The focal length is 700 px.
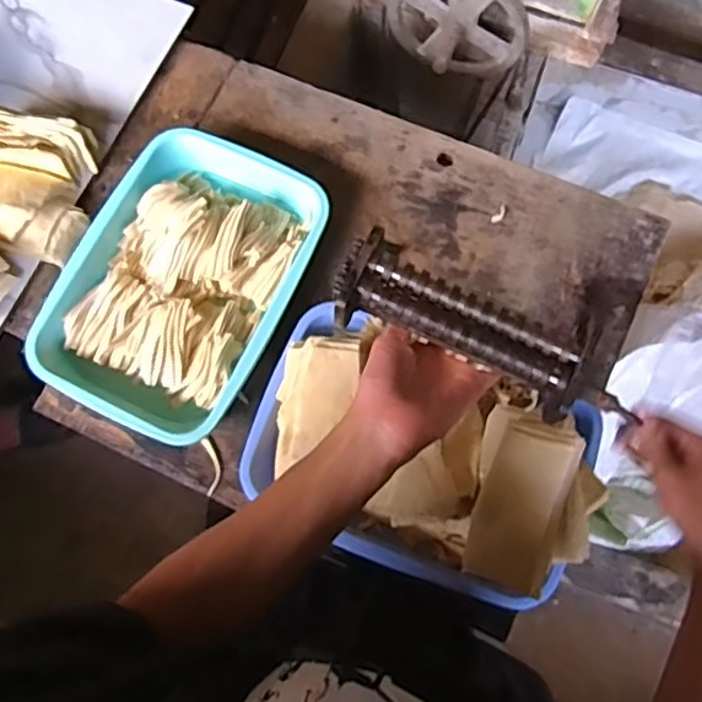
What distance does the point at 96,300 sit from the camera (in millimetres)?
726

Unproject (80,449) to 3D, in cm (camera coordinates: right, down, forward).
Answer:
(-62.8, 22.9, 161.7)

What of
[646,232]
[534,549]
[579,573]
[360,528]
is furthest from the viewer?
[579,573]

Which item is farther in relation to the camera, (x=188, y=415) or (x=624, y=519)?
(x=624, y=519)

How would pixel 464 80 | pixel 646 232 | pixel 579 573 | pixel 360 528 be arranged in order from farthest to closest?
1. pixel 579 573
2. pixel 464 80
3. pixel 646 232
4. pixel 360 528

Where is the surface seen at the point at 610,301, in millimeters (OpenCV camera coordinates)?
(269, -52, 722)

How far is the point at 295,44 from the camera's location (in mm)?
1105

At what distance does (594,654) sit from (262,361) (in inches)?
41.60

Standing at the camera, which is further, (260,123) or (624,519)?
(624,519)

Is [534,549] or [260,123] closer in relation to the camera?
[534,549]

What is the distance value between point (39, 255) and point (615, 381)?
965 millimetres

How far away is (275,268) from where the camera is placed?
72.6cm

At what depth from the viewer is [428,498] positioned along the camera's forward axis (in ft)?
1.968

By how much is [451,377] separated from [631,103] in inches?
53.16

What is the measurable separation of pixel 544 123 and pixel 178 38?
1124mm

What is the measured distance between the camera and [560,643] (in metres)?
1.407

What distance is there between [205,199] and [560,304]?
0.389 m

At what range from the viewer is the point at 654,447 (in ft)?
1.797

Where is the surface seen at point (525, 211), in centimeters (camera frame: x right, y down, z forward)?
(19.1, -15.2, 76.1)

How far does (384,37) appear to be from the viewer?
1117 mm

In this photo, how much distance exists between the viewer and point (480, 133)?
1.237 m

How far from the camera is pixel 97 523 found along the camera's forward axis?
170.0cm

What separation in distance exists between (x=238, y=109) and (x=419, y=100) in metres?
0.477
